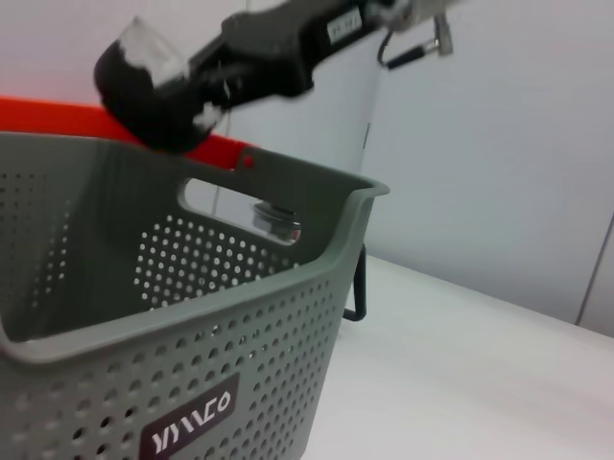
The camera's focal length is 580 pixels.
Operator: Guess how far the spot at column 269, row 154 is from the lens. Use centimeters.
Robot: 42.8 cm
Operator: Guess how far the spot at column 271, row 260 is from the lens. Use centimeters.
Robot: 43.2 cm
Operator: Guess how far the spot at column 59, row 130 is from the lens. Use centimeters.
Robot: 43.4 cm
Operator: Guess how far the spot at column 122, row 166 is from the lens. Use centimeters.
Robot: 47.3 cm
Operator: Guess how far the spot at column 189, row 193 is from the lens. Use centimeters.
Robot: 61.4 cm
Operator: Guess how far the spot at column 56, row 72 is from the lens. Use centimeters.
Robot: 43.7 cm
